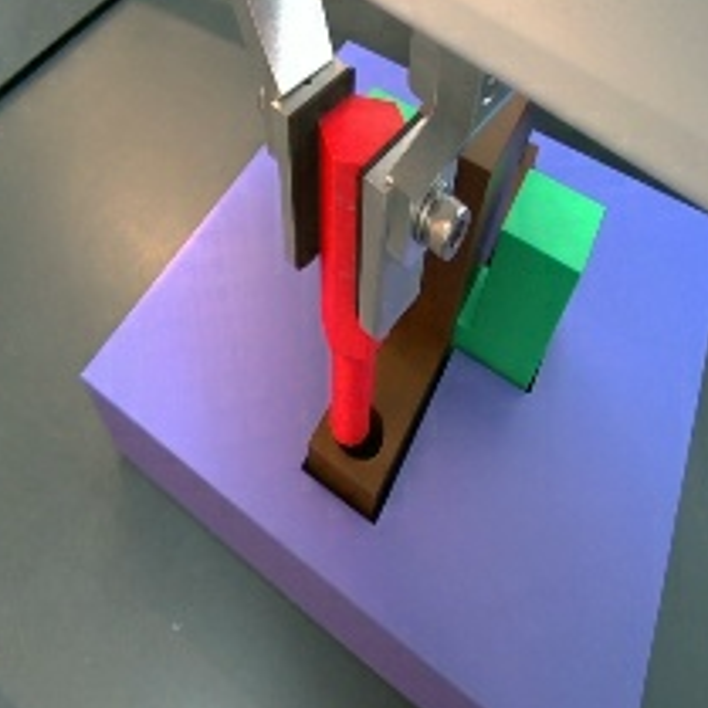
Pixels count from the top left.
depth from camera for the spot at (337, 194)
~13.1 centimeters
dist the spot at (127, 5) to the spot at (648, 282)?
~42.5 centimeters
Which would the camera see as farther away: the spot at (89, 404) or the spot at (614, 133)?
the spot at (89, 404)
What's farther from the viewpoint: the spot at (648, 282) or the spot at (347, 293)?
the spot at (648, 282)
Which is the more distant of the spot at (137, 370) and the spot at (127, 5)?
the spot at (127, 5)
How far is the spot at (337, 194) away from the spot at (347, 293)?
~2.6 centimeters
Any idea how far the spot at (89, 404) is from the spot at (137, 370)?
~7.1 centimeters
